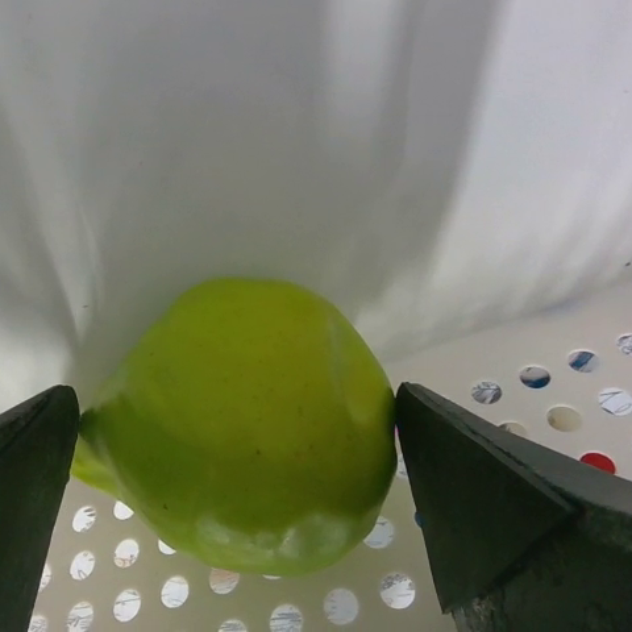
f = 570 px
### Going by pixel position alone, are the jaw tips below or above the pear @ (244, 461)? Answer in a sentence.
In the image, the jaw tips are above the pear @ (244, 461).

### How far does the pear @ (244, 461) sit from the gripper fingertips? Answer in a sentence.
I estimate 3.2 centimeters.

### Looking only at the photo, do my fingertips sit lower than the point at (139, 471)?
No.

